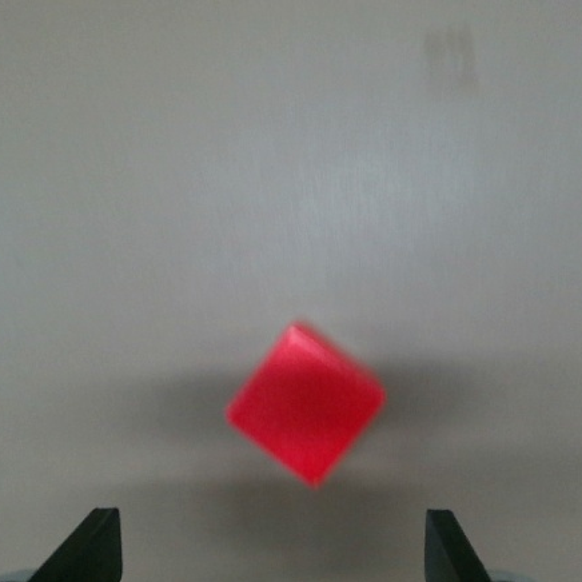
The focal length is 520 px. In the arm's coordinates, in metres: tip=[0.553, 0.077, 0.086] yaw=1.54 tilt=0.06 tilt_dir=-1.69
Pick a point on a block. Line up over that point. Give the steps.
Block: at (306, 403)
Going straight down, the gripper lands at: (289, 468)
Offset right in the picture ≈ 0.008 m
Offset up in the picture ≈ 0.027 m
Picture right, in the arm's axes = (cos(yaw), sin(yaw)) = (cos(1.54), sin(1.54)) = (0.031, 1.000)
Picture up, in the arm's axes = (-sin(yaw), cos(yaw)) = (-1.000, 0.031)
Move = offset right × picture right + offset up × picture up = 0.008 × (0.031, 1.000) + 0.027 × (-1.000, 0.031) = (-0.027, 0.009) m
Goal = tip + move = (0.553, 0.077) + (-0.027, 0.009) = (0.526, 0.086) m
Distance to move = √((-0.027)² + 0.009²) = 0.028 m
Lined up already (within 0.02 m)? 0.028 ≥ 0.02, so no
